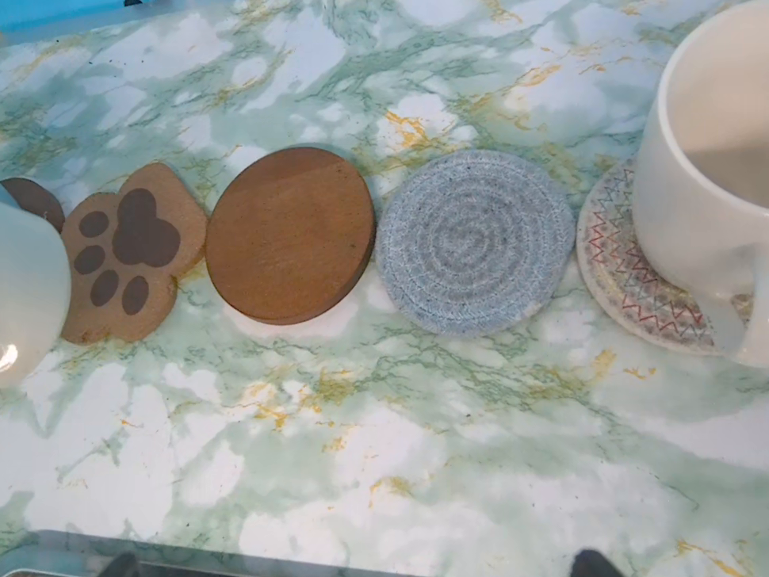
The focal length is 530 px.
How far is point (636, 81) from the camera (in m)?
0.314
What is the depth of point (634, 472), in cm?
24.5
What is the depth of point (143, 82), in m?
0.433
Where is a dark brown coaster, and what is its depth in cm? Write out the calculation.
Position in the image: (293, 215)
Endpoints: (290, 148), (290, 323)
Apparent span = 323 − 148 = 175 px
Actual span ≈ 11.3 cm
Depth = focal length × actual span / apparent span = 530 × 11.3 / 175 = 34.2 cm
